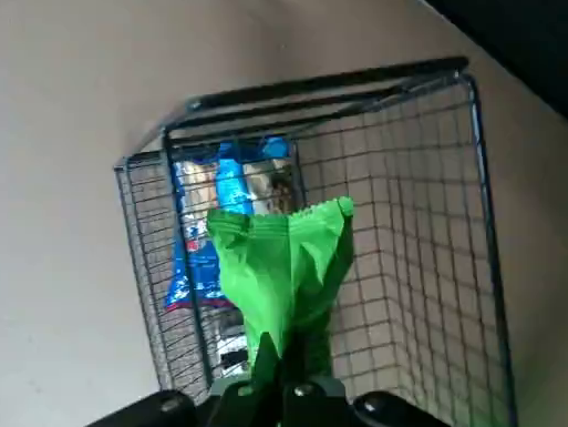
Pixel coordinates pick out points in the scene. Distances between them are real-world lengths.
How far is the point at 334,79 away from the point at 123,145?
1.157 ft

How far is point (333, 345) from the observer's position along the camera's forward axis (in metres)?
0.596

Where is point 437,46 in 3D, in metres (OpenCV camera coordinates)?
(0.215, -0.234, 0.579)

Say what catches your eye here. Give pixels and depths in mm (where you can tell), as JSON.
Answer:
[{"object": "black wire basket", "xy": [486, 235]}, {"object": "bright green packet", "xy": [287, 266], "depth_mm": 159}]

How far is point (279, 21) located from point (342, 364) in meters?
0.468

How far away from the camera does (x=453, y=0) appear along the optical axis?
57.3 cm

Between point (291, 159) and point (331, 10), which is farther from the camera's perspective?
point (331, 10)

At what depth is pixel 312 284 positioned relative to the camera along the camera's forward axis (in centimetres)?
15.5

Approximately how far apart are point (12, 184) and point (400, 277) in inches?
19.77

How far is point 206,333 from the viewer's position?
0.560 m

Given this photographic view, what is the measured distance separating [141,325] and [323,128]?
1.125 ft

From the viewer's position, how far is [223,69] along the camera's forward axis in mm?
535

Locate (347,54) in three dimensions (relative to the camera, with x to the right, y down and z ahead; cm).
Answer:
(8.4, -21.0, 55.9)

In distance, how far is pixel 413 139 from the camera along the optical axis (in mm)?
587

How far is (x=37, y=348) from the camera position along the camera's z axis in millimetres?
533

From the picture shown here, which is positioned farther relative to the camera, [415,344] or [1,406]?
[415,344]

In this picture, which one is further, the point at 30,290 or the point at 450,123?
the point at 450,123

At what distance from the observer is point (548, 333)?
65.9 centimetres
